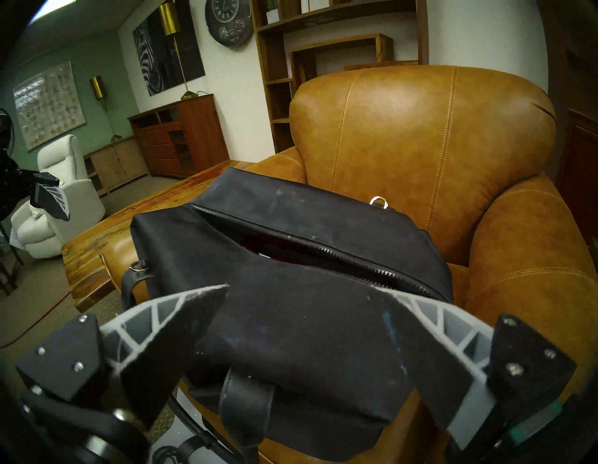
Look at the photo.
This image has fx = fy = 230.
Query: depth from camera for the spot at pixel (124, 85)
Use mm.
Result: About 3108 mm.
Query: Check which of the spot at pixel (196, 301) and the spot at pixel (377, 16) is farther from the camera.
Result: The spot at pixel (377, 16).
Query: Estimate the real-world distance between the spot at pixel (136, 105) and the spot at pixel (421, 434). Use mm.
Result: About 4815 mm.
